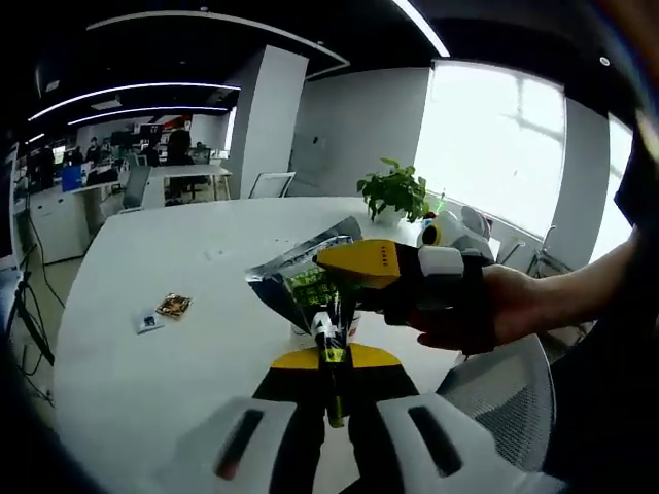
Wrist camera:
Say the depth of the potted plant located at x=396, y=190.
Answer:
1.003 m
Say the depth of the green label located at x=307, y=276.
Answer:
0.126 m
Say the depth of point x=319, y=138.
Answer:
3.215 m
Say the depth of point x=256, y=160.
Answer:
2.658 m
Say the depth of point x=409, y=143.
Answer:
2.368 m
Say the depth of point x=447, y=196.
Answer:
2.222 m
